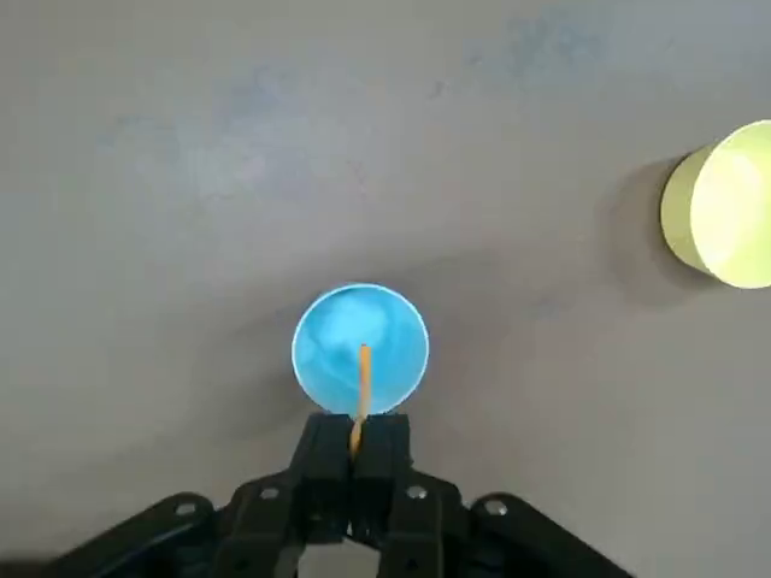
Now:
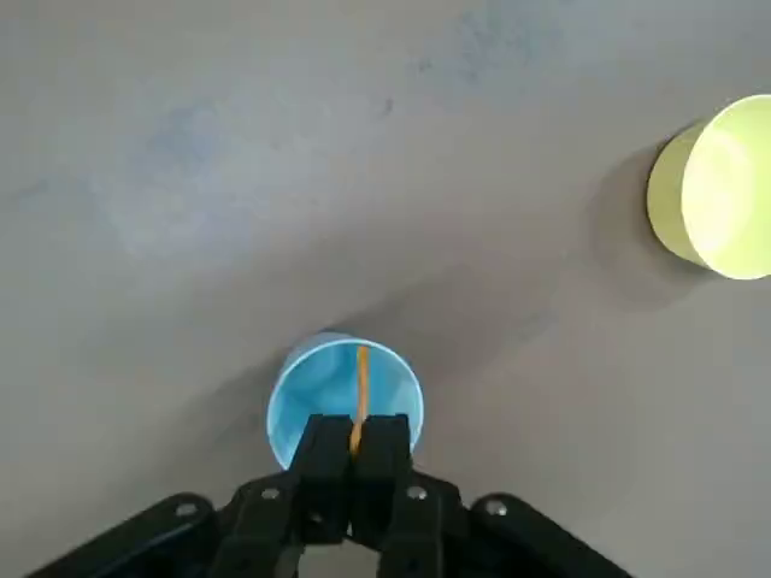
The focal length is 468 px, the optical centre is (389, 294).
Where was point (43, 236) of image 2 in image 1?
[127, 163]
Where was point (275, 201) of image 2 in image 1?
[328, 161]
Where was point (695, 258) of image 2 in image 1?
[700, 263]
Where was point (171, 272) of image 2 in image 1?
[229, 211]
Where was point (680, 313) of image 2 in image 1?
[680, 318]
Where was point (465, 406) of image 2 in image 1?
[472, 373]
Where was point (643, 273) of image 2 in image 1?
[651, 275]
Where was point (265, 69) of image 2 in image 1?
[336, 44]
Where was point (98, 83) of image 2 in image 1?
[193, 38]
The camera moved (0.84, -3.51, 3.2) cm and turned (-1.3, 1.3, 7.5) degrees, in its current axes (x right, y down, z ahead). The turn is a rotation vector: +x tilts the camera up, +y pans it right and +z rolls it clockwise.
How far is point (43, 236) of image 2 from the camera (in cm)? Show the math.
Same point in image 1: (127, 163)
Lens distortion: small
Corrected for the turn = (127, 163) rotated by (1.3, -1.3, -7.5) degrees = (95, 186)
Shift in x = 95 − 43 = 52 px
Pixels from centre = 95 − 389 = -294 px
Depth = (focal length × move right − pixels from centre × move ahead) ÷ shift = (468 × 0.84 − (-294) × 3.2) ÷ 52 = (393.12 − (-940.8)) ÷ 52 = 1333.92 ÷ 52 = 25.7 cm
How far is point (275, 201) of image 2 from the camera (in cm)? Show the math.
Same point in image 1: (328, 161)
Lens distortion: small
Corrected for the turn = (328, 161) rotated by (1.3, -1.3, -7.5) degrees = (299, 159)
Shift in y = 159 − 201 = -42 px
Pixels from centre = 159 − 294 = -135 px
Depth = (focal length × move down − pixels from centre × move ahead) ÷ shift = (468 × (-3.51) − (-135) × 3.2) ÷ (-42) = (-1642.68 − (-432)) ÷ (-42) = -1210.68 ÷ (-42) = 28.8 cm
